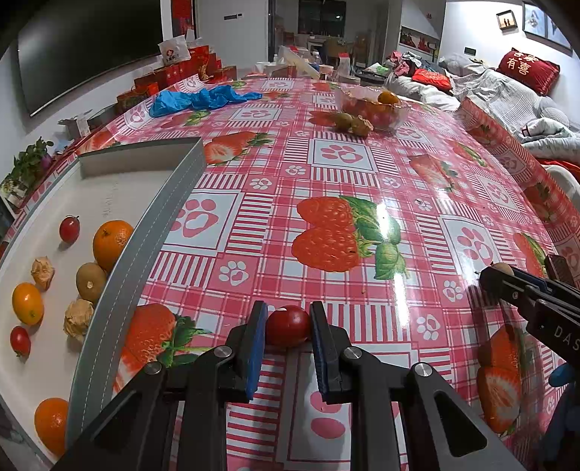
more distant: pixel (195,152) or the red cherry tomato located at (288,326) = pixel (195,152)
range the white tray located at (110,312) to pixel (343,160) = 9.8 inches
pixel (218,190) depth value = 8.0 inches
the white tray located at (110,312) distance from viewpoint = 3.7 inches
3D dist pixel (119,275) to the red cherry tomato located at (288,326) = 3.9 inches
